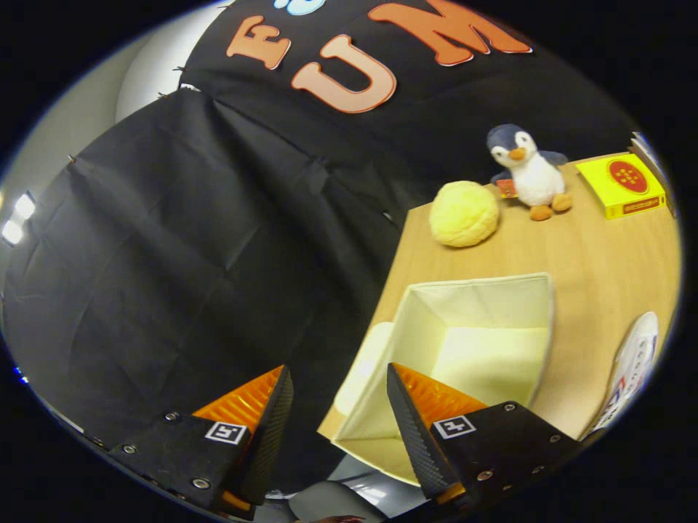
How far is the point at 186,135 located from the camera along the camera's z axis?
0.656 m

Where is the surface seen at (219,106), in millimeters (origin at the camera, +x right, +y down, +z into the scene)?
(-540, -788, 706)

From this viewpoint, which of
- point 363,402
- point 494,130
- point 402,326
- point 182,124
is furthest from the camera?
point 182,124

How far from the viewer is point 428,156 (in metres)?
0.722

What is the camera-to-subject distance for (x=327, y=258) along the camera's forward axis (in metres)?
1.036

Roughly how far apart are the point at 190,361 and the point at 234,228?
0.544 m

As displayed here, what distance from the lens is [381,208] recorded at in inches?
40.98

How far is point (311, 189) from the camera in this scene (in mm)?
924

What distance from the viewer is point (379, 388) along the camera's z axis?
0.251 m

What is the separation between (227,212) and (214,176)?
0.177 meters

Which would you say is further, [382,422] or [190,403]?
[190,403]

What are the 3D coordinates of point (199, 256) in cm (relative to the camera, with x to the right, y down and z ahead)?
(-48.6, -2.3, 67.2)

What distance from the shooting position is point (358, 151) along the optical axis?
32.81 inches

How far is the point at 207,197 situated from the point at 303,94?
551 mm

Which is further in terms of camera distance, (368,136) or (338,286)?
(338,286)

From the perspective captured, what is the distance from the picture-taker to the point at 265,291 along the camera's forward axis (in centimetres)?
79.7

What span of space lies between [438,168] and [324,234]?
1.793 feet
